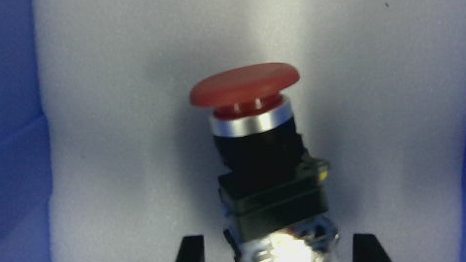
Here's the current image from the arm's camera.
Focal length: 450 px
[INFO] sideways alignment to the red button seen at (257,155): Left: 7 millimeters.
[INFO] the red button seen at (257,155) offset above or below gripper aim (wrist camera): Up: 37 millimeters.
